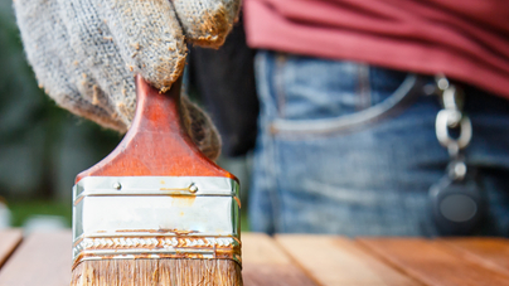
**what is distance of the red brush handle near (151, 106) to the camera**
22.2 in

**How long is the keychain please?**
4.2 in

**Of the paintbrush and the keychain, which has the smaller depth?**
the paintbrush

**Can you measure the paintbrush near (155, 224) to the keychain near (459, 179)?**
13.4 in

